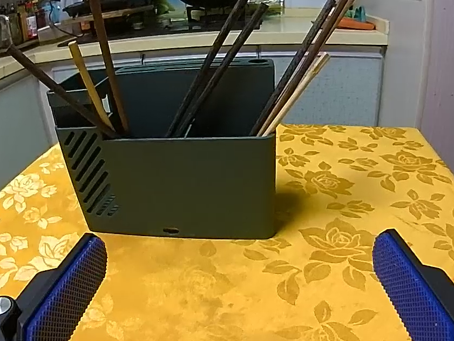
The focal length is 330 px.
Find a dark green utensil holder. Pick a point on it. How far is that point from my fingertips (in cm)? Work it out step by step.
Where the fingertips would meet: at (242, 235), depth: about 12.9 cm
Dark green utensil holder: at (208, 182), depth: about 29.3 cm
Ahead = object depth - fingertip depth = 29.3 - 12.9 = 16.4 cm
Right of the fingertips: about -2.9 cm
Down from the fingertips: about -0.2 cm
Distance = sqrt(ahead^2 + right^2 + down^2) = sqrt(16.4^2 + (-2.9)^2 + (-0.2)^2) = 16.7 cm
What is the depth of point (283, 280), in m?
0.271
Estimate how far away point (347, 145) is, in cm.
49.2
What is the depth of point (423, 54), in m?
0.658
